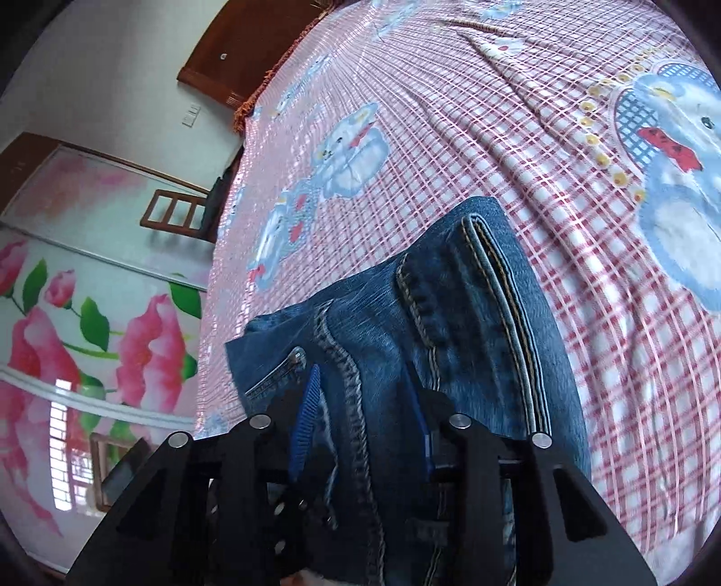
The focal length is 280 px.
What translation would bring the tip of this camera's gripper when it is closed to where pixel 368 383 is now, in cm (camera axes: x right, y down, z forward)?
(0.3, 0.5, 0.7)

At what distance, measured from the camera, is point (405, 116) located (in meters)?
0.224

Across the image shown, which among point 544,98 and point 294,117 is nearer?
point 544,98

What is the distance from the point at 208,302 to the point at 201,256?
1.222 metres

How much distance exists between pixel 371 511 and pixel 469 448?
0.289 ft

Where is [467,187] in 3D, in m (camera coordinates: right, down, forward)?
(0.067, -0.072, 0.156)

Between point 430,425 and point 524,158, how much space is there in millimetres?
152

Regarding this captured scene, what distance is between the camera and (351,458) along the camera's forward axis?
133mm

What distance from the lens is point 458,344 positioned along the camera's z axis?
0.352 feet

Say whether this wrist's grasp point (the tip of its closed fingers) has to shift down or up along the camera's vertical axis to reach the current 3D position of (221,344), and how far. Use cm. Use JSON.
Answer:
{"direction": "down", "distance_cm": 3.9}

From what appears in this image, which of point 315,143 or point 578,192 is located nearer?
point 578,192

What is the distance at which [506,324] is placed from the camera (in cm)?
9.4

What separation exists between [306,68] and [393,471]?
1.030 meters

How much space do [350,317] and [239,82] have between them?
6.004 feet

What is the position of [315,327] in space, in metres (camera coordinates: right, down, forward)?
(-0.026, 0.015, 0.158)

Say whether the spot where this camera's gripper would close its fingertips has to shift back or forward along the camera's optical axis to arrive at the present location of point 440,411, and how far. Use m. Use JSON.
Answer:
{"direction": "back", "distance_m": 0.045}

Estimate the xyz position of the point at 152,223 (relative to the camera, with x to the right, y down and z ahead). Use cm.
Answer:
(-115.9, -43.1, 118.5)

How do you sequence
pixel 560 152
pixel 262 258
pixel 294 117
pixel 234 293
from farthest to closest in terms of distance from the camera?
pixel 294 117 → pixel 234 293 → pixel 262 258 → pixel 560 152

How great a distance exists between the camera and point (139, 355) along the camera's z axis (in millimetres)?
1065

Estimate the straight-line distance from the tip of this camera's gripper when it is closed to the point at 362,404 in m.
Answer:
0.018

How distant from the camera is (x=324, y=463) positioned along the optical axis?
141 millimetres

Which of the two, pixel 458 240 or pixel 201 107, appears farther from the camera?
pixel 201 107

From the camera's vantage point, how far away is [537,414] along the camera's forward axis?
84 millimetres

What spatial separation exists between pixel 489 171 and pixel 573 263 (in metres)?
0.080

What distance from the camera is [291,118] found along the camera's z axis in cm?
56.6

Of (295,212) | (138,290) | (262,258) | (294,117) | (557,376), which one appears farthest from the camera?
(138,290)

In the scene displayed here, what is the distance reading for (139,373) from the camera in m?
1.025
